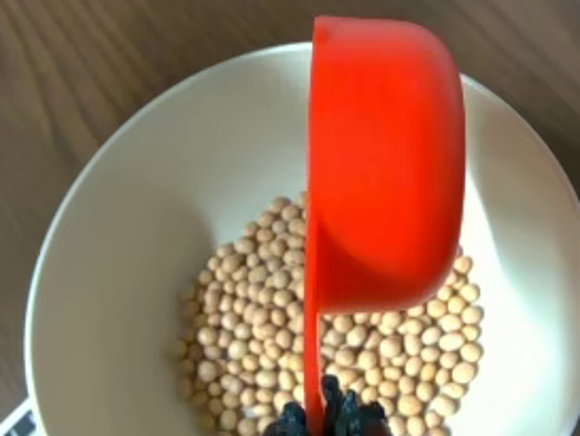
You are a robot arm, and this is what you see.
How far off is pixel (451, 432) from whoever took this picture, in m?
0.227
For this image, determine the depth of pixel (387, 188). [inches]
4.1
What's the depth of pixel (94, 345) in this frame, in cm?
23.0
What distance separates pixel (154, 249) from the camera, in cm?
25.7
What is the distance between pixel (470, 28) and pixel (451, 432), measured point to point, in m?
0.203
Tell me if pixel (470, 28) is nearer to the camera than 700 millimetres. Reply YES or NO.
YES
